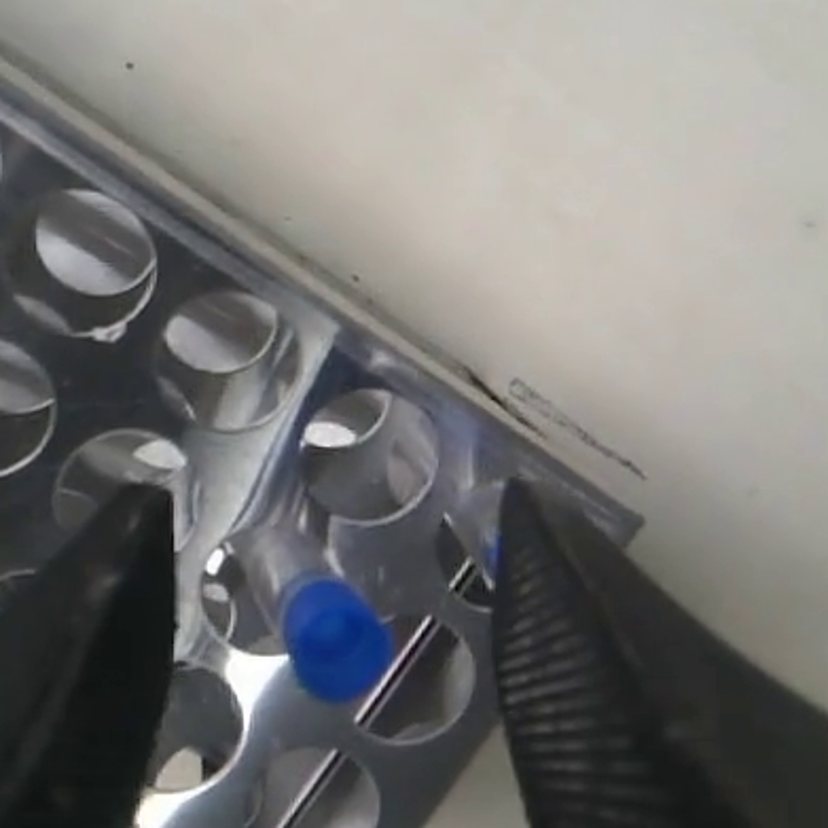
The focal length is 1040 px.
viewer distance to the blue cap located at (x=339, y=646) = 13 centimeters
